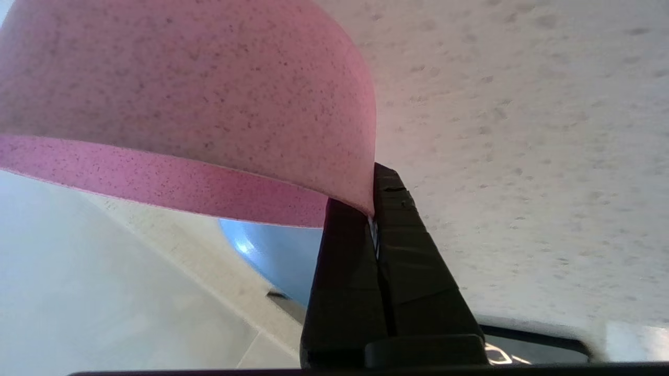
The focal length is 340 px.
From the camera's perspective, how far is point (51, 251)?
474 millimetres

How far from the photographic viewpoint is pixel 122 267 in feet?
1.67

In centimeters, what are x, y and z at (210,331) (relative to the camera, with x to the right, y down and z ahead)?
(-20.2, 23.1, 56.1)

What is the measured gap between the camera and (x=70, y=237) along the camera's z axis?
482mm

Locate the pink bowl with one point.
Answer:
(182, 98)

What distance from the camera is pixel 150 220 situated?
51.4cm

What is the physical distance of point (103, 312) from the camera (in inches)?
19.65

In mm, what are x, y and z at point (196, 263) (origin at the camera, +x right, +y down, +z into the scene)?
(-218, 115, 545)

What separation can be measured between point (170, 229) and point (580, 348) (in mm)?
514

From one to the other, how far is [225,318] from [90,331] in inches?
7.45

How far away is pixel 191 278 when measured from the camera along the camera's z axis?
1.798 ft

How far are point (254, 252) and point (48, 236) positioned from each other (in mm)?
348

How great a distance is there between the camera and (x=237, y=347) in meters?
0.58

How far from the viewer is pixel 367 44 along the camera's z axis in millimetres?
134

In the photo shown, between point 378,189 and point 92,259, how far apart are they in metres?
0.53
